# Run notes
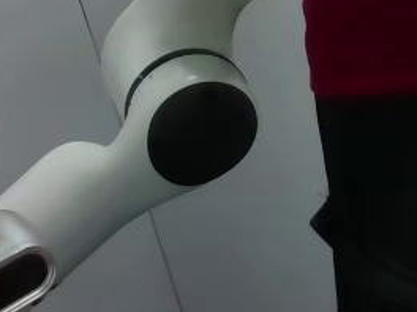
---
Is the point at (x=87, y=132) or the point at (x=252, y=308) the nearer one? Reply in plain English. Checking the point at (x=87, y=132) against the point at (x=252, y=308), the one with less depth is the point at (x=87, y=132).
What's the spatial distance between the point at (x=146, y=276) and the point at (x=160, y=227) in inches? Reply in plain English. Going straight from the point at (x=146, y=276) to the point at (x=160, y=227) covers 2.1 inches.
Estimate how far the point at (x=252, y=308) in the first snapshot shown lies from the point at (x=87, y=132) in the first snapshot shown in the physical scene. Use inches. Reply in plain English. The estimated distance from the point at (x=252, y=308) in the first snapshot shown to the point at (x=87, y=132) in the first snapshot shown is 11.7 inches.
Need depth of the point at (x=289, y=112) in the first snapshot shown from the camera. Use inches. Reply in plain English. Relative to the camera, the point at (x=289, y=112) in the first snapshot shown sits at a depth of 41.8 inches.
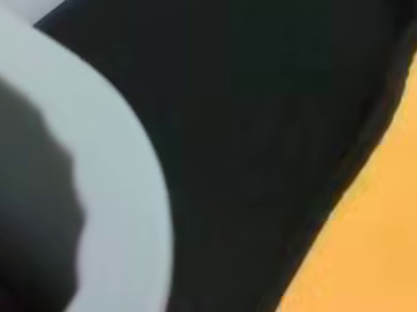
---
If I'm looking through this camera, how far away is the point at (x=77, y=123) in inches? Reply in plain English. The distance between the lens and the point at (x=77, y=123) is 4.6 inches.
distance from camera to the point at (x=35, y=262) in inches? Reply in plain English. The camera is separated from the point at (x=35, y=262) by 5.8 inches.
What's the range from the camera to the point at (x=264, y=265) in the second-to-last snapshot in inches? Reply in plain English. The point at (x=264, y=265) in the second-to-last snapshot is at a depth of 42.8 inches.
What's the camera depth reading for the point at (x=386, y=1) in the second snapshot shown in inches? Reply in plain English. Relative to the camera, the point at (x=386, y=1) in the second snapshot shown sits at a depth of 17.0 inches.
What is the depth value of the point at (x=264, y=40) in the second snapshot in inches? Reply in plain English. The camera sees the point at (x=264, y=40) in the second snapshot at a depth of 16.4 inches.
